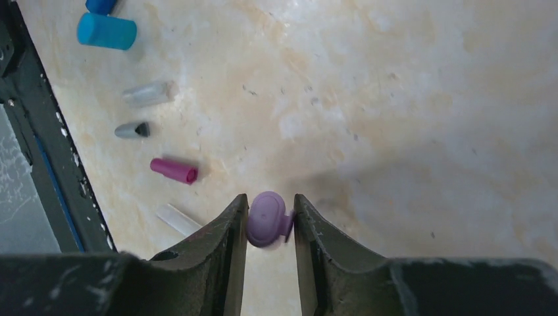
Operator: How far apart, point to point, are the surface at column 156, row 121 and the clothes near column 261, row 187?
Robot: I can't find the clothes in this picture.
Operator: Work out how far the surface at column 543, row 161 is from the lilac cap near column 265, row 222.
Robot: 11.0 cm
